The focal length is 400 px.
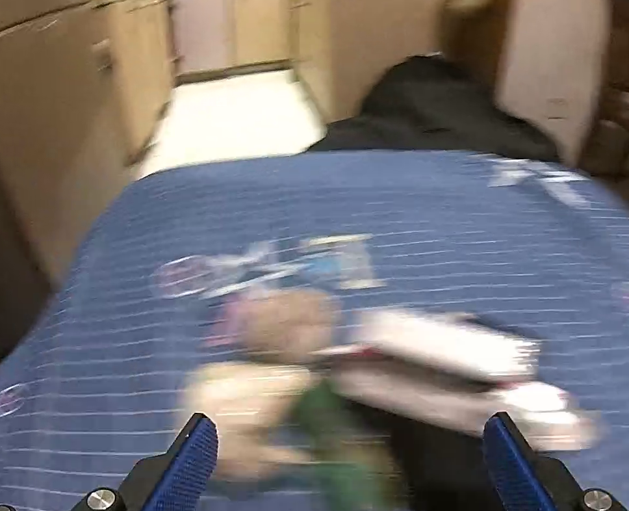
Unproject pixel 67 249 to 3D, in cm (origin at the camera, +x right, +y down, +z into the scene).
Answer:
(-56.3, -3.3, 78.8)

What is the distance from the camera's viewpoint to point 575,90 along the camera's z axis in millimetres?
1269

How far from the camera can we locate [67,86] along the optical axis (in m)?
0.753

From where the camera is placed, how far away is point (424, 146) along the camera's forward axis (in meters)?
1.037

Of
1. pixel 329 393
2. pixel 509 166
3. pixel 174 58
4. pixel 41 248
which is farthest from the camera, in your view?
pixel 174 58

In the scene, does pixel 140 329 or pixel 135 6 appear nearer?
pixel 140 329

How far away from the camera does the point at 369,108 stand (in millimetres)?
1335

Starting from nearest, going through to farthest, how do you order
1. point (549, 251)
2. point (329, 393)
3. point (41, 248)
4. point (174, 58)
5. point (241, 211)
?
point (329, 393)
point (549, 251)
point (241, 211)
point (41, 248)
point (174, 58)

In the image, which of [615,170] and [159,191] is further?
[615,170]

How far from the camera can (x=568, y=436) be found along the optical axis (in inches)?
5.43

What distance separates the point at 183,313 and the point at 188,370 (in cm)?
4.7

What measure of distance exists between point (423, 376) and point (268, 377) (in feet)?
0.228

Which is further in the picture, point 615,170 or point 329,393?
point 615,170

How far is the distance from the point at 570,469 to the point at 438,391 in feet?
0.327

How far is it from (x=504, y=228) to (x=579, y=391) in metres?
0.161

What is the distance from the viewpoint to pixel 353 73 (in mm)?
1449

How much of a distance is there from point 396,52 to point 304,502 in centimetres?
157.5

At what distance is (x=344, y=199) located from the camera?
0.350 metres

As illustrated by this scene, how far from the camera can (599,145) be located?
1414mm

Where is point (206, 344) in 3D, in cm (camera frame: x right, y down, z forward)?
(-6.7, 5.2, 23.3)

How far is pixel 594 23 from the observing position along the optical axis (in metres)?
1.072

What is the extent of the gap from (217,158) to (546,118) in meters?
1.354

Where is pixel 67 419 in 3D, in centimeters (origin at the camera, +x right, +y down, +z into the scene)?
(-15.1, 9.1, 19.1)
